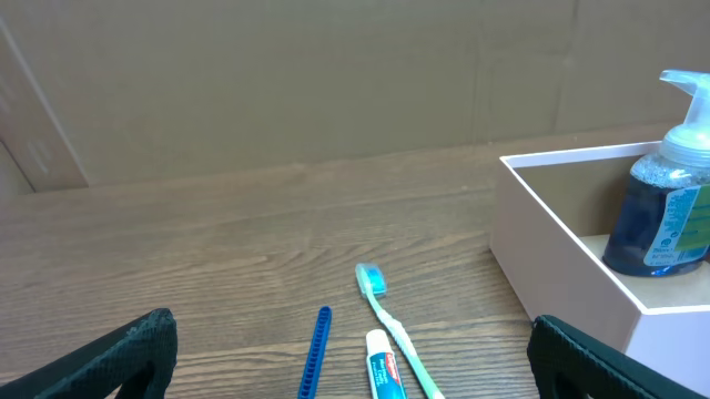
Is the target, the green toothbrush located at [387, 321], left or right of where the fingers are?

Right

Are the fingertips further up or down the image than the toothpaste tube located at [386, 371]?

Up

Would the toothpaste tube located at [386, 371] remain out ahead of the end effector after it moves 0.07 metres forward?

Yes

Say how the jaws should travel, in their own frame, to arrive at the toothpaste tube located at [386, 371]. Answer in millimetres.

Right by 21 millimetres; down by 138 millimetres; forward by 96 millimetres

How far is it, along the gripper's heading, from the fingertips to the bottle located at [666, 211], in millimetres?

~180 millimetres

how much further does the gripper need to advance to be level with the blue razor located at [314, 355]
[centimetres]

~12.5 centimetres

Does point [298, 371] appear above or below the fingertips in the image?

Below

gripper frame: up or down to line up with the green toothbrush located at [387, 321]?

Down

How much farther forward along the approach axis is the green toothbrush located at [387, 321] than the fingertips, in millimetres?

~148 millimetres

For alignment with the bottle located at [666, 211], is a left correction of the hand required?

No

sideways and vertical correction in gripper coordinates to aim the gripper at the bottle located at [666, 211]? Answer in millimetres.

Right by 246 millimetres; down by 60 millimetres

